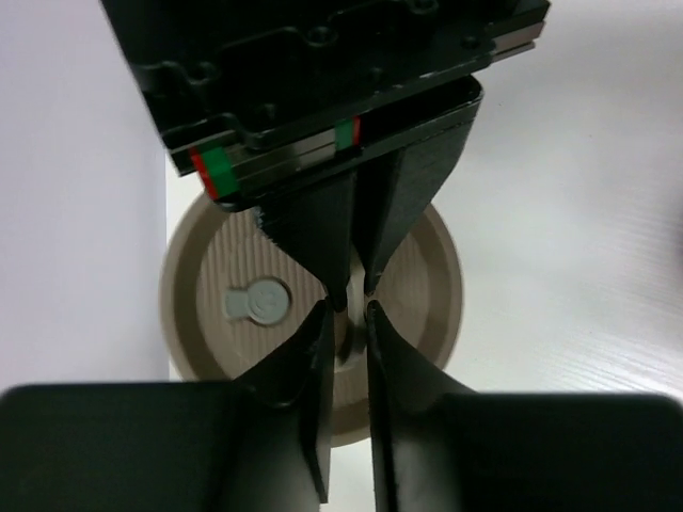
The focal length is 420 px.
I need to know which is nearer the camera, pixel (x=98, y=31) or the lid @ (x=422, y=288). The lid @ (x=422, y=288)
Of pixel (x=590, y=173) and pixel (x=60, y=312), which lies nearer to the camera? Pixel (x=590, y=173)
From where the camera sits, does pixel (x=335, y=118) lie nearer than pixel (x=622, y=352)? Yes
